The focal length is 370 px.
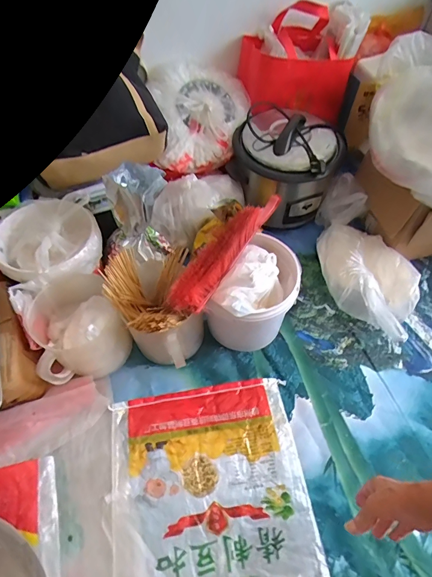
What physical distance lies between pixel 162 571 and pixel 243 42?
116.8 cm

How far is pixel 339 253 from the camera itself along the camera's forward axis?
34.80 inches

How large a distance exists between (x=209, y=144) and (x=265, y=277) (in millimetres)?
422

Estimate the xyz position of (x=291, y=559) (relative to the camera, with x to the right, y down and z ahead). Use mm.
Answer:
(126, 454, 614)

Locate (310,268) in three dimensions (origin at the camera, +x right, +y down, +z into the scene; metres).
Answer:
(0.244, -0.052, 0.949)

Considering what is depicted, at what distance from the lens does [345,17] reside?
0.858 metres

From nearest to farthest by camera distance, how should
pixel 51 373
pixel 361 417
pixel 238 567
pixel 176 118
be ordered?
pixel 238 567
pixel 51 373
pixel 361 417
pixel 176 118

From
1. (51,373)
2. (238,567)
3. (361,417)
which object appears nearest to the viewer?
(238,567)

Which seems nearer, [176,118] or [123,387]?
[123,387]

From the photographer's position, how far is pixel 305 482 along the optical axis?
0.685 metres

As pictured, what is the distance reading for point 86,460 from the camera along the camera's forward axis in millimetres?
698

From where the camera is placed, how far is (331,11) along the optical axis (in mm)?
892

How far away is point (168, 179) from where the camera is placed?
0.943 meters

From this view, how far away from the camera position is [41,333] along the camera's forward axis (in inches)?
29.17

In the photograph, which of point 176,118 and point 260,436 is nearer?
point 260,436

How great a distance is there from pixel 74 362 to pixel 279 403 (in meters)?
0.423

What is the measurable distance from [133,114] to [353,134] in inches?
27.51

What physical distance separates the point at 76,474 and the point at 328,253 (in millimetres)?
721

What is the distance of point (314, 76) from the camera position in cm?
92.8

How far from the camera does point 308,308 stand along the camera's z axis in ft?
2.936

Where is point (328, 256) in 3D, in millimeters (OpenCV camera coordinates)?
(275, -77, 897)

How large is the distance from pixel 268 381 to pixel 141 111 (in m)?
0.633

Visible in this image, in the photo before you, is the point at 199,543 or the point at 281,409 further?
the point at 281,409
